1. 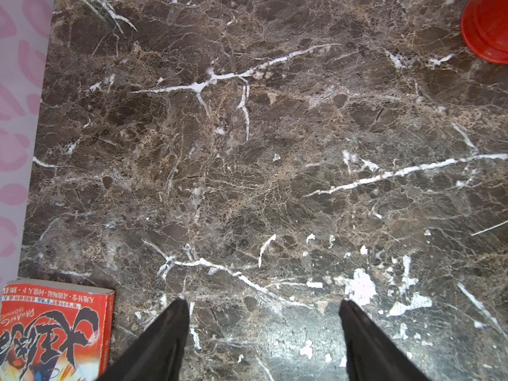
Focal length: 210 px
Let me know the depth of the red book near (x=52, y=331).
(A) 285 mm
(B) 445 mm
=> A
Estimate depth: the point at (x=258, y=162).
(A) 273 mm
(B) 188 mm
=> A
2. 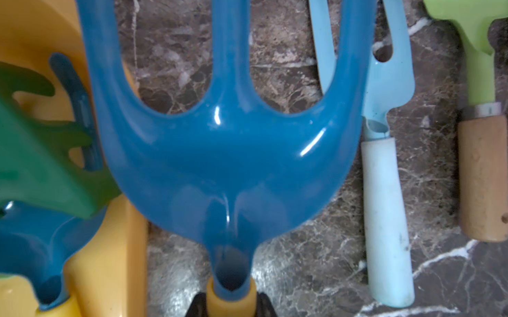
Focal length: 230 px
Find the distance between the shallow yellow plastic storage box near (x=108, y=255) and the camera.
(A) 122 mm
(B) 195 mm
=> A
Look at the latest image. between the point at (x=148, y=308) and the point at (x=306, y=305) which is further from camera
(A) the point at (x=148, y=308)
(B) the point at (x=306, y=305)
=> B
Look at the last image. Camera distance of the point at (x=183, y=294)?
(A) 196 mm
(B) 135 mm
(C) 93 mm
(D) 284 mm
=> B
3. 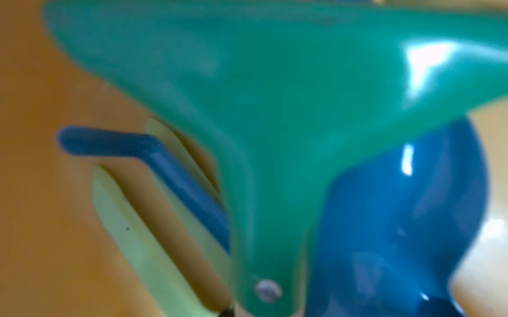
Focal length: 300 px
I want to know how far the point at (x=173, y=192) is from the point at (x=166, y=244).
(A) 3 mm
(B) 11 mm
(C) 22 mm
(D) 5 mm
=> C
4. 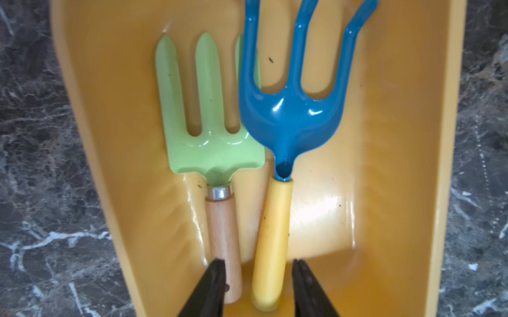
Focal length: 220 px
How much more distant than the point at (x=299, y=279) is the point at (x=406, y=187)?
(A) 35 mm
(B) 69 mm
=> A
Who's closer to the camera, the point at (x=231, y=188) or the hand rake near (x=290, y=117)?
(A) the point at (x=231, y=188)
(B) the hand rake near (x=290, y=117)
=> B
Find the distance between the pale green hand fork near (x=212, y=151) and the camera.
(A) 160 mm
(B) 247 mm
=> A
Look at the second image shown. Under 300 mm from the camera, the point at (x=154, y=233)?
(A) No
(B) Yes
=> B
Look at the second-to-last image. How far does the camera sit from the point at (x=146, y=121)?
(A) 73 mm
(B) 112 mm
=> B
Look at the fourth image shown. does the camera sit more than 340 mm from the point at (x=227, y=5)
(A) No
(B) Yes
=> A
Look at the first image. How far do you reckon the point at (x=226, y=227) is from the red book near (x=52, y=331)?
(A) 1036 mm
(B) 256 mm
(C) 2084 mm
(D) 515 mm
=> B
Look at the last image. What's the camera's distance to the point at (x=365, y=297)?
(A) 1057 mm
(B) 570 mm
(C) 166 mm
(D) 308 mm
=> C
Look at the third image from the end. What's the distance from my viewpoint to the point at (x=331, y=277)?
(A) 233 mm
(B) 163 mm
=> B
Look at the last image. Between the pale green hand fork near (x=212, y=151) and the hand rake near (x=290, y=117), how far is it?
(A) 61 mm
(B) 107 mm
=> A
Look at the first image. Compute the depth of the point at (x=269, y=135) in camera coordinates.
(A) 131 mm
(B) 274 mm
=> B
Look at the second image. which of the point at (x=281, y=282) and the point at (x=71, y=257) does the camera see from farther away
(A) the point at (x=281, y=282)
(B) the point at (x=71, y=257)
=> A
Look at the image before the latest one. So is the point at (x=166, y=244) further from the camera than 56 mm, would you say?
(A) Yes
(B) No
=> A
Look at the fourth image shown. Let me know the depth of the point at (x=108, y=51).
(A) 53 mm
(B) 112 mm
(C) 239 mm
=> B
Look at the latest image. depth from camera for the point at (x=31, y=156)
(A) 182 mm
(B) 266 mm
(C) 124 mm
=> A
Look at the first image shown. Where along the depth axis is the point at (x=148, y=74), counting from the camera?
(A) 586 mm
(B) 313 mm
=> B
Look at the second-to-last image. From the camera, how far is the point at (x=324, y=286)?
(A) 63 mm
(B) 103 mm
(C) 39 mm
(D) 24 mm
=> B
